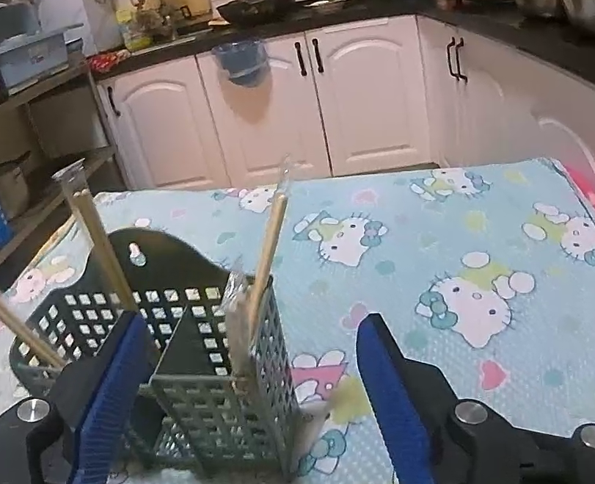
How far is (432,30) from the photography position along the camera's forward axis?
126.7cm

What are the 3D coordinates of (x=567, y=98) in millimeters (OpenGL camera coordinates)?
(412, 205, -565)

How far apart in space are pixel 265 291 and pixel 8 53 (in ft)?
4.50

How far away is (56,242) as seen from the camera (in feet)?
2.05

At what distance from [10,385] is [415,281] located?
1.384 ft

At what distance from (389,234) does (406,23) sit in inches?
47.74

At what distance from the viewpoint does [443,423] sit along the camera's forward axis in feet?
0.26

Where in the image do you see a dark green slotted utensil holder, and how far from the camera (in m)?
(227, 391), 0.231 m

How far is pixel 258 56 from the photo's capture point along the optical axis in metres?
1.44

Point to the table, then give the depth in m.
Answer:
[511, 244], 0.442 m

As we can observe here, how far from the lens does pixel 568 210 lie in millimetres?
469

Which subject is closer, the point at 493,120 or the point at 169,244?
the point at 169,244

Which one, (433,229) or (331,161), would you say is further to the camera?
(331,161)

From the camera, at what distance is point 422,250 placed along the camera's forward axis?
0.47 m

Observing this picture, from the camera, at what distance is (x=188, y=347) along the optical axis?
0.28 meters

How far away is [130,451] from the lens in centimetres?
29.4

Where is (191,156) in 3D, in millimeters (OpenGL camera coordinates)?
(-418, 338, -1721)

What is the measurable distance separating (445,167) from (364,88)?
1.331 feet

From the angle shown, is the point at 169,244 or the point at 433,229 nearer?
the point at 169,244
